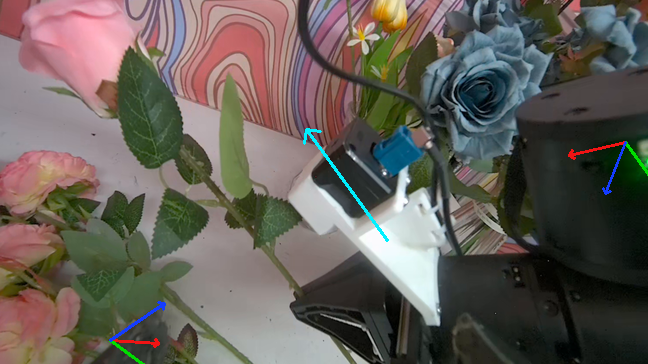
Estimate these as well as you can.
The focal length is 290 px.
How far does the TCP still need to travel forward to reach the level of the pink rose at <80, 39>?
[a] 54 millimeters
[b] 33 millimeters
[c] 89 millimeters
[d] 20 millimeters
c

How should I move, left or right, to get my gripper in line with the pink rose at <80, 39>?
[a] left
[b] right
a

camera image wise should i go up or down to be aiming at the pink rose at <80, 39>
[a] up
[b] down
a

